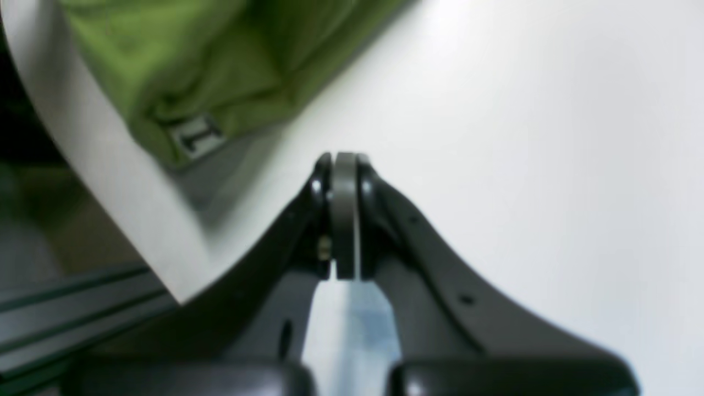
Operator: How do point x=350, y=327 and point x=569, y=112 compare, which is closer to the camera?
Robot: point x=569, y=112
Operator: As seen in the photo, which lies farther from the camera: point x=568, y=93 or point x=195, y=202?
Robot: point x=195, y=202
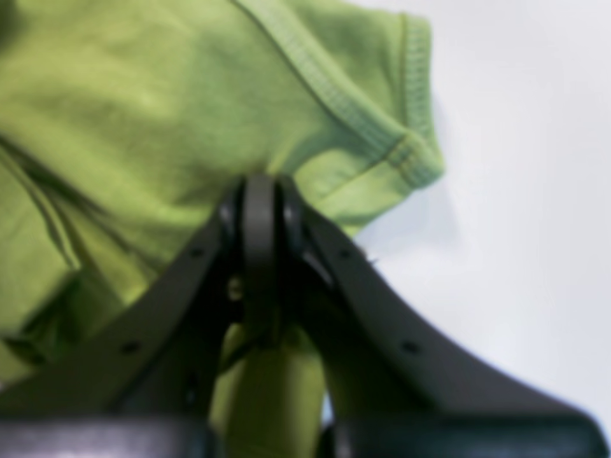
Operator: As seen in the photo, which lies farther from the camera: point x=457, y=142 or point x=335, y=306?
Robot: point x=457, y=142
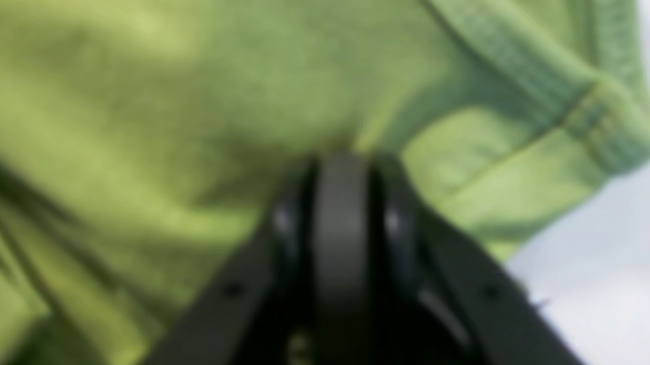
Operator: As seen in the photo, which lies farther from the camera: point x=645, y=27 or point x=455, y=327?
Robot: point x=645, y=27
